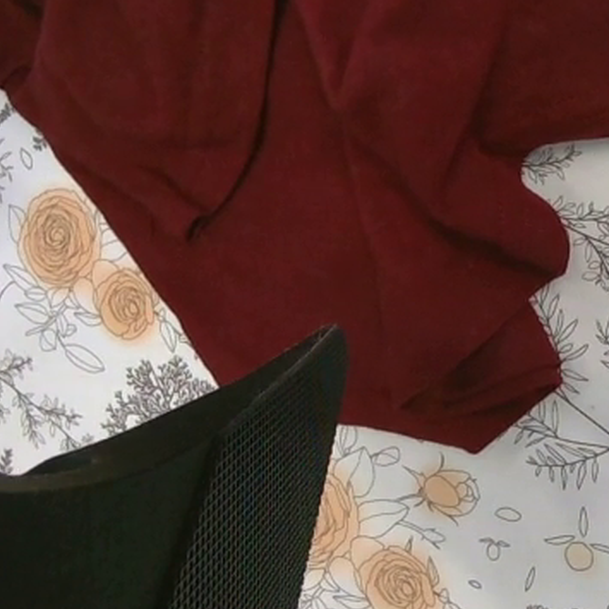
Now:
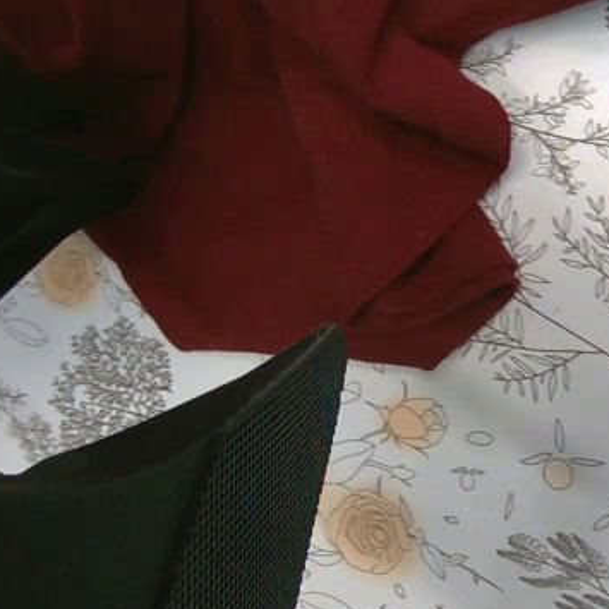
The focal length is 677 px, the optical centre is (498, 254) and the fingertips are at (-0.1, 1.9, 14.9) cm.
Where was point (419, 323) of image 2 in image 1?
[467, 410]
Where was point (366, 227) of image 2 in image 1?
[424, 321]
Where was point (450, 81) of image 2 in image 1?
[515, 197]
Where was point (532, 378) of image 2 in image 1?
[563, 466]
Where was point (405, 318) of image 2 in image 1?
[454, 404]
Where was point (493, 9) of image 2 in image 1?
[561, 129]
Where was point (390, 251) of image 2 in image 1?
[445, 346]
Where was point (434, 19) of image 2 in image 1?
[504, 132]
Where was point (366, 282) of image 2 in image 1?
[420, 369]
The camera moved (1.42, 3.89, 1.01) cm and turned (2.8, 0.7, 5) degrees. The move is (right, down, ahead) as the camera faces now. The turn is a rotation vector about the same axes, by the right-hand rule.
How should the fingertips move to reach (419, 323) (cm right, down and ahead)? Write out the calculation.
Same point in image 1: (467, 410)
Lens distortion: small
With the camera's turn undone = (467, 410) rotated by (-2.8, -0.7, -5) degrees = (474, 448)
Shift in y = 448 − 323 = 125 px
Pixels from centre = 448 − 254 = 194 px
Depth = (focal length × move down − pixels from centre × move ahead) / shift = (677 × 3.89 − 194 × 1.01) / 125 = (2633.53 − 195.94) / 125 = 2437.59 / 125 = 19.5 cm
Right of the camera = (x − centre x) × depth / focal length = (419 − 498) × 19.5 / 677 = -2.3 cm
Down from the camera = (y − centre y) × depth / focal length = (323 − 254) × 19.5 / 677 = 2.0 cm
From the fingertips = (right, down, depth) − fingertips = (-2.3, 2.0, 19.5) − (-0.1, 1.9, 14.9) = (-2.2, 0.1, 4.6) cm
Between the fingers? no
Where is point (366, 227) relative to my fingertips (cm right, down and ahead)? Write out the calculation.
Same point in image 1: (424, 321)
Lens distortion: small
With the camera's turn undone = (424, 321) rotated by (-2.8, -0.7, -5) degrees = (423, 361)
Shift in y = 361 − 227 = 134 px
Pixels from centre = 361 − 254 = 107 px
Depth = (focal length × move down − pixels from centre × move ahead) / shift = (677 × 3.89 − 107 × 1.01) / 134 = (2633.53 − 108.07) / 134 = 2525.46 / 134 = 18.8 cm
Right of the camera = (x − centre x) × depth / focal length = (366 − 498) × 18.8 / 677 = -3.7 cm
Down from the camera = (y − centre y) × depth / focal length = (227 − 254) × 18.8 / 677 = -0.7 cm
From the fingertips = (right, down, depth) − fingertips = (-3.7, -0.7, 18.8) − (-0.1, 1.9, 14.9) = (-3.6, -2.6, 3.9) cm
Between the fingers? no
